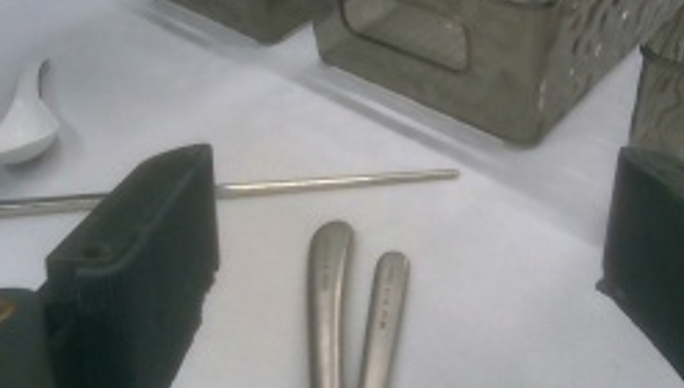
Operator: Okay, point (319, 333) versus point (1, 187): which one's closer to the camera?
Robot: point (319, 333)
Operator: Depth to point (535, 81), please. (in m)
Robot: 0.259
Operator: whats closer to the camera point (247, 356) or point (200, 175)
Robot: point (200, 175)
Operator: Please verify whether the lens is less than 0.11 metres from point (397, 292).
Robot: no
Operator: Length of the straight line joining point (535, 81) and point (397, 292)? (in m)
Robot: 0.110
